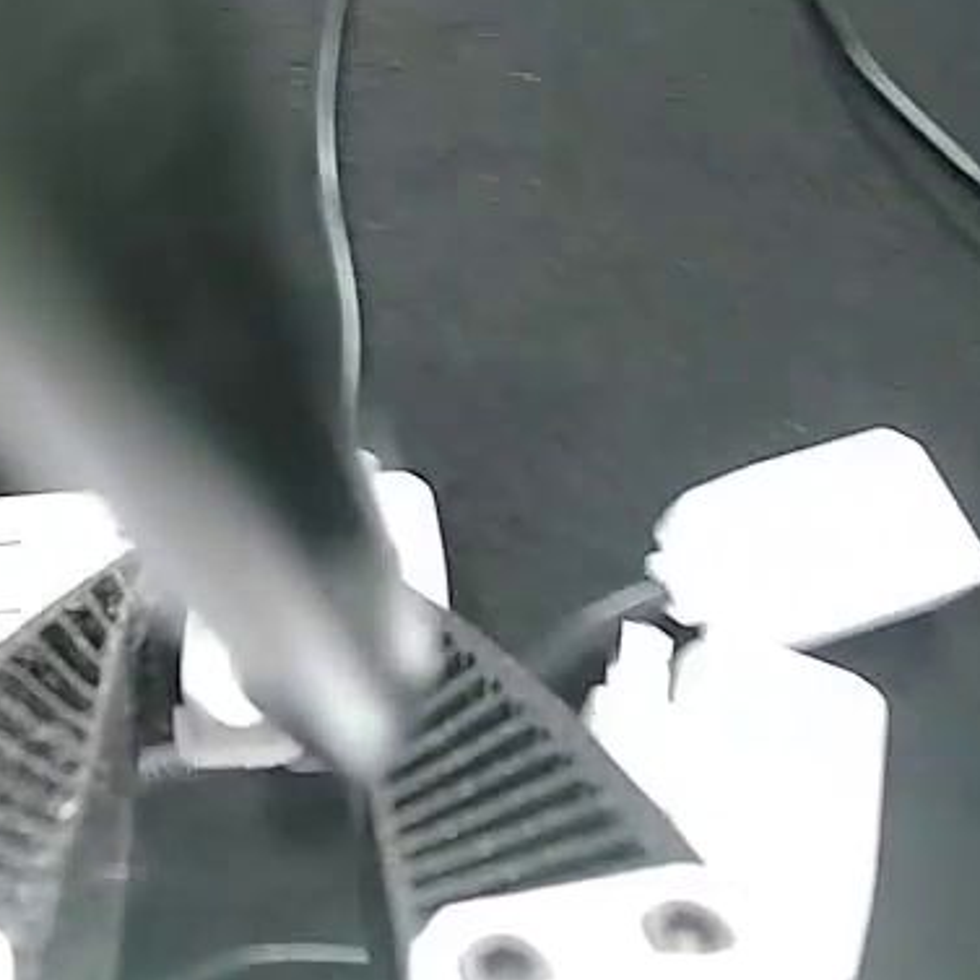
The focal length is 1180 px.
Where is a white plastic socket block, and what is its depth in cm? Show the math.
Location: (833, 539)
Endpoints: (667, 590), (958, 502)
Apparent size = √((958 - 667)² + (590 - 502)²) = 304 px
Physical size ≈ 5.7 cm
Depth = focal length × physical size / apparent size = 1180 × 5.7 / 304 = 22.1 cm
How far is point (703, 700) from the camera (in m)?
0.196
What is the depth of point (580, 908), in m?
0.076
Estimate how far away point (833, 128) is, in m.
0.265
